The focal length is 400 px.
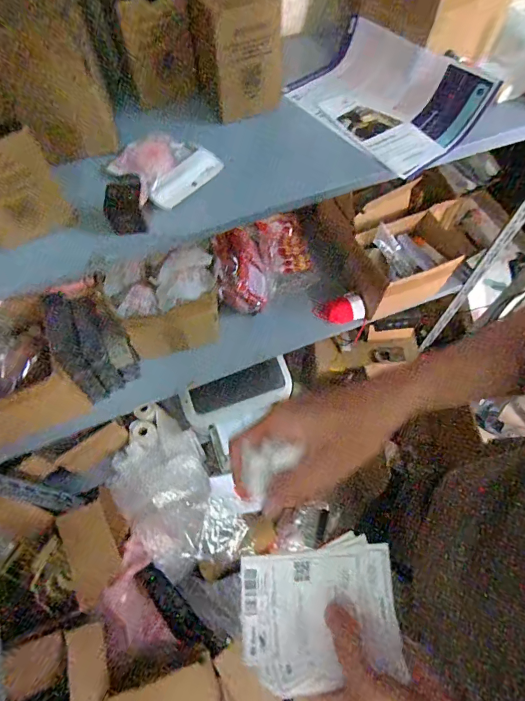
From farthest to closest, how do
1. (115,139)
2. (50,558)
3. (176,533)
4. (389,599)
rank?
(176,533) > (50,558) > (115,139) > (389,599)

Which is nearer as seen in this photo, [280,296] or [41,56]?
[41,56]

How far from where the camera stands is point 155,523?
1329 mm

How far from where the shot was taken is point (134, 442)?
1355 millimetres

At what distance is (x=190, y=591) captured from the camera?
128.3 centimetres

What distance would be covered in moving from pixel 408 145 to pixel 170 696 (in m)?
1.412

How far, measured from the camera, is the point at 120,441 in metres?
1.338

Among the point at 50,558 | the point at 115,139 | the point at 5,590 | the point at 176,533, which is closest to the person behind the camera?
the point at 115,139

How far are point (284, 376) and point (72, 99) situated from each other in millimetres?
949

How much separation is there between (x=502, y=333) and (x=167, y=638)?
4.391 ft

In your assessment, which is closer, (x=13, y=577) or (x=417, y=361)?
(x=13, y=577)

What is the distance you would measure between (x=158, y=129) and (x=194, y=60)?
4.61 inches

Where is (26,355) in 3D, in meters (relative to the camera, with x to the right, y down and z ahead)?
(-0.478, 0.010, 0.804)

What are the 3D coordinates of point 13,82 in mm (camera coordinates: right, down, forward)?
(-365, -393, 568)

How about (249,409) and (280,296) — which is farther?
(249,409)

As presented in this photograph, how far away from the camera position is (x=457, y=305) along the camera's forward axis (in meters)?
1.223

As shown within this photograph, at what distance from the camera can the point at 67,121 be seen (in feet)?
2.021

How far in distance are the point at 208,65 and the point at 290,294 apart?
59.0cm

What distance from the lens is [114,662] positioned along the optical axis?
3.632ft

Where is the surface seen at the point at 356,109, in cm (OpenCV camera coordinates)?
(15.7, -40.4, 66.1)

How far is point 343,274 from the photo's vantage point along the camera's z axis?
101.5 centimetres

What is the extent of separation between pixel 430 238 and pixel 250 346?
0.575 metres

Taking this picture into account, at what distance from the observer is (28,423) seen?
1.111 m
